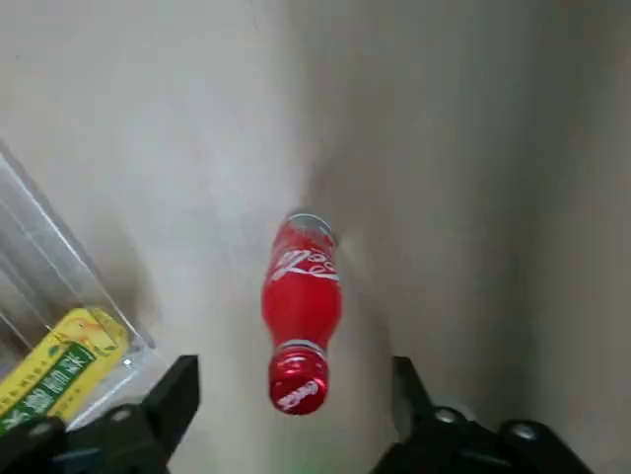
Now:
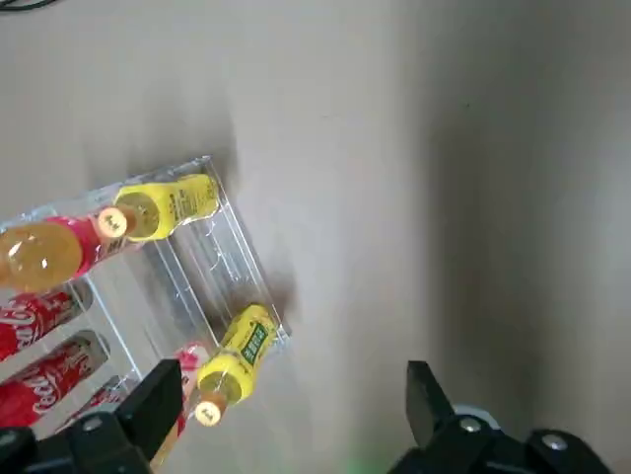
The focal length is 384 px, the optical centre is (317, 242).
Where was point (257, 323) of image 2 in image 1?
[71, 344]
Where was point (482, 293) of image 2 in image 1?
[447, 254]
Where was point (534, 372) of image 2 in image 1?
[530, 361]
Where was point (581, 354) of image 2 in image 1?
[598, 328]
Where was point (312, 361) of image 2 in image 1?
hidden
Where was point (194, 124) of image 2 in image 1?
out of view
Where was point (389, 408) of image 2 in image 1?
[322, 430]
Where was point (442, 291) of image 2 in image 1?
[382, 257]
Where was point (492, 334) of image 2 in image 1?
[465, 314]
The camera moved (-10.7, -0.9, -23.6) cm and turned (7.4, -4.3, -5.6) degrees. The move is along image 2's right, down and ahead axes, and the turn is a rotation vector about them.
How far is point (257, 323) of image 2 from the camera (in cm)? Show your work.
Same point in image 1: (71, 344)
Lens distortion: small
Without the rotation = (71, 344) rotated by (-7.4, 4.3, 5.6) degrees = (90, 370)
Shift in x = 90 − 257 = -167 px
Pixels from centre = 90 − 317 = -227 px
Depth = (focal length × move right − pixels from centre × move ahead) ÷ shift = (384 × (-10.7) − (-227) × (-23.6)) ÷ (-167) = (-4108.8 − 5357.2) ÷ (-167) = -9466 ÷ (-167) = 56.7 cm
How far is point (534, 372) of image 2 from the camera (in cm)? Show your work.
Same point in image 1: (530, 361)
Lens distortion: small
Without the rotation = (530, 361) rotated by (-7.4, 4.3, 5.6) degrees = (566, 450)
Shift in y = 450 − 372 = 78 px
Pixels from centre = 450 − 242 = 208 px
Depth = (focal length × move down − pixels from centre × move ahead) ÷ shift = (384 × (-0.9) − 208 × (-23.6)) ÷ 78 = (-345.6 − (-4908.8)) ÷ 78 = 4563.2 ÷ 78 = 58.5 cm
